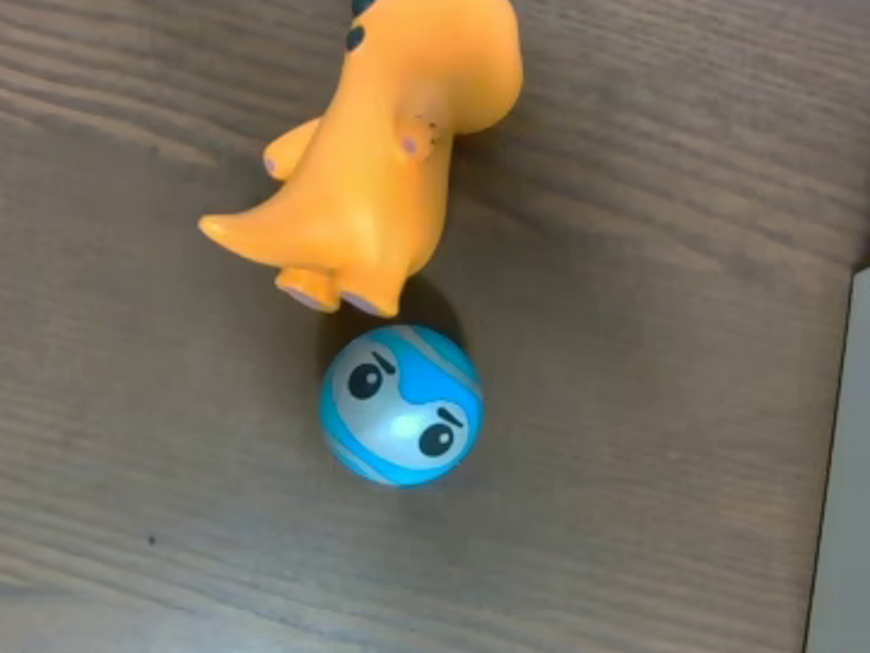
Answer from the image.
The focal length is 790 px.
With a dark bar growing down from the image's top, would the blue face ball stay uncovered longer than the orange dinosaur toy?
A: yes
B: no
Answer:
A
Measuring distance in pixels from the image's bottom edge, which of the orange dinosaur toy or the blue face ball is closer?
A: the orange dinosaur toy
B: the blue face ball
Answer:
B
